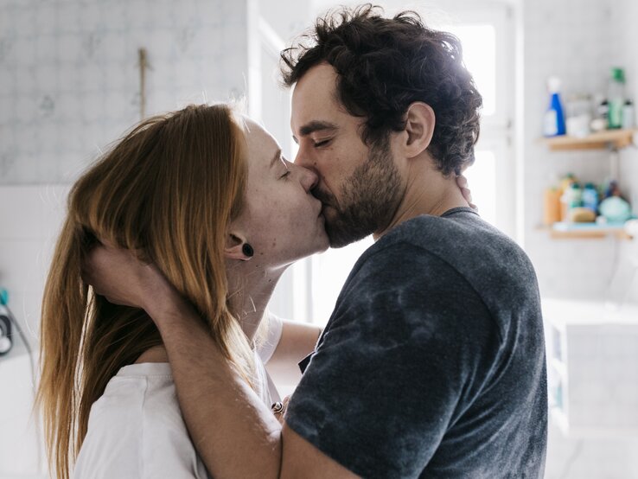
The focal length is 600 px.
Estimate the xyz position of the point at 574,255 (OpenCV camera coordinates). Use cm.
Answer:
(134, 8, 312)

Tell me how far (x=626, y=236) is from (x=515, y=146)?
83 centimetres

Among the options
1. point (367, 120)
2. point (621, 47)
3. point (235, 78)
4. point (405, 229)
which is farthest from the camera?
point (621, 47)

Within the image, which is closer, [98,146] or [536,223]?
[98,146]

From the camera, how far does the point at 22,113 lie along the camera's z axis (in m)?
2.36

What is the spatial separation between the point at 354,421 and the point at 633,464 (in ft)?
9.51

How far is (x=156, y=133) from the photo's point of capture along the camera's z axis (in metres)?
0.93

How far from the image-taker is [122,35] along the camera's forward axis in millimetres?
2275

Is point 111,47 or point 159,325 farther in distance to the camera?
point 111,47

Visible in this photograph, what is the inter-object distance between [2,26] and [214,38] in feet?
2.86

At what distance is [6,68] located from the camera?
92.7 inches

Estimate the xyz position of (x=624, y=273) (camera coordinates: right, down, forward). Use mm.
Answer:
(1510, 169, 2941)

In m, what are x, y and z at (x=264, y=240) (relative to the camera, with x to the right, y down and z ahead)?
(-0.10, 0.00, 1.03)

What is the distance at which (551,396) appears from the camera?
263cm

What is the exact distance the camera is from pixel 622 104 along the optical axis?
2.77 metres

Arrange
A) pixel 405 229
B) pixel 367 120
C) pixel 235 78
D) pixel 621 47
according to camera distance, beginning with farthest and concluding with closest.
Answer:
pixel 621 47 > pixel 235 78 > pixel 367 120 > pixel 405 229

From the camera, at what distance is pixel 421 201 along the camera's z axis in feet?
3.46

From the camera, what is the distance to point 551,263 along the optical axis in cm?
313

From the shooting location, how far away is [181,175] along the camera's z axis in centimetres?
89

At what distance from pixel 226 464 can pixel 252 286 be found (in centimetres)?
38

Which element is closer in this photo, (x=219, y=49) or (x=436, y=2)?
(x=219, y=49)

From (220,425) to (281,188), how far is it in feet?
1.38

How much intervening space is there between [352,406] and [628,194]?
2661mm
